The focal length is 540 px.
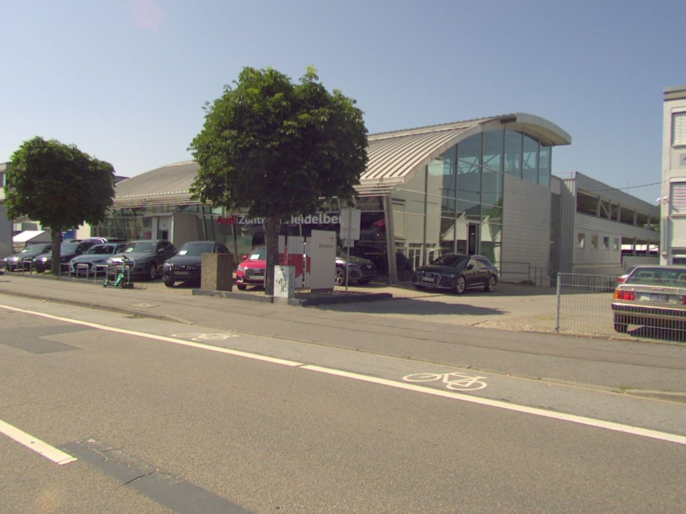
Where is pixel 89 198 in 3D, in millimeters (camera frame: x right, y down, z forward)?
(-11931, -2669, 24301)

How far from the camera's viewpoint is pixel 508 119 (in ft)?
102

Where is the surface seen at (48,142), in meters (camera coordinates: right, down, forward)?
(-13.14, -4.94, 22.79)

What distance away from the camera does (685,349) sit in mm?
8892

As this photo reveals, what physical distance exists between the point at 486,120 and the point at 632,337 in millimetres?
19811

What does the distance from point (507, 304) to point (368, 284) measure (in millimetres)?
6364

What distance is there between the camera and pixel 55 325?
10692mm

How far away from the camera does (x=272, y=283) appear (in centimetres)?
1607

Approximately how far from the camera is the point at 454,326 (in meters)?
11.2

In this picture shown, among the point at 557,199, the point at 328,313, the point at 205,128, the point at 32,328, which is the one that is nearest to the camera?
the point at 32,328

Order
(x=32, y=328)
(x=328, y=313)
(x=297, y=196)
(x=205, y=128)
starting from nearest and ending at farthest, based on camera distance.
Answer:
(x=32, y=328)
(x=328, y=313)
(x=205, y=128)
(x=297, y=196)

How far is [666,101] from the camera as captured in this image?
82.2ft

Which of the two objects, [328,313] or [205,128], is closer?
[328,313]

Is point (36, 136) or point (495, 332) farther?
point (36, 136)

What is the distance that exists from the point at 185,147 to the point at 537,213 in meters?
27.6

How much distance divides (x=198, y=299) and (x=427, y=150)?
41.8 feet

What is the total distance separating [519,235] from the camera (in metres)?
34.2

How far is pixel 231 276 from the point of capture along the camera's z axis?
17.1 m

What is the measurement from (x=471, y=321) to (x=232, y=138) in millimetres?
7580

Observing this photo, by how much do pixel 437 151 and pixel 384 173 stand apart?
2.71 m

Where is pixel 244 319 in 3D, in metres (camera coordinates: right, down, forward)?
(-2.31, 1.40, 12.42)

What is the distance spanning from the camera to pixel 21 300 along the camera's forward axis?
1650 cm

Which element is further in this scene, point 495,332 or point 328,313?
point 328,313
